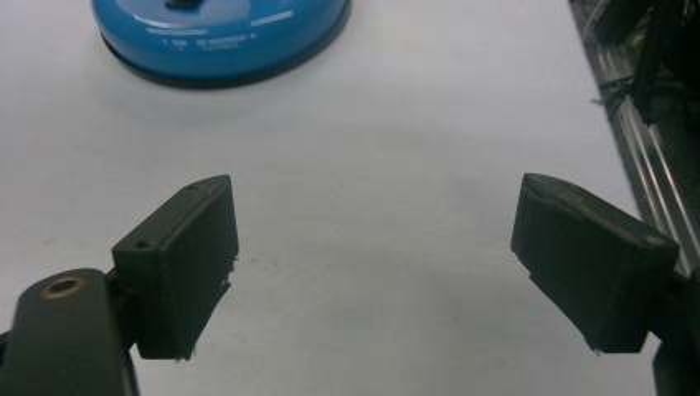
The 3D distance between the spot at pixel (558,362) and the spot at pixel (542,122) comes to 10.1 centimetres.
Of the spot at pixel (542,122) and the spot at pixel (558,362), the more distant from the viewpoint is the spot at pixel (542,122).
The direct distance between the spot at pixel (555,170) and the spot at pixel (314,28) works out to 13.0 centimetres.
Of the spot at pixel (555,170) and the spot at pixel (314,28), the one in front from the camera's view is the spot at pixel (555,170).
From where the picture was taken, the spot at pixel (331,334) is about 11.7 centimetres away.
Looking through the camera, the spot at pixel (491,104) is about 16.8 centimetres away.
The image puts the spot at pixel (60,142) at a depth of 16.3 centimetres.
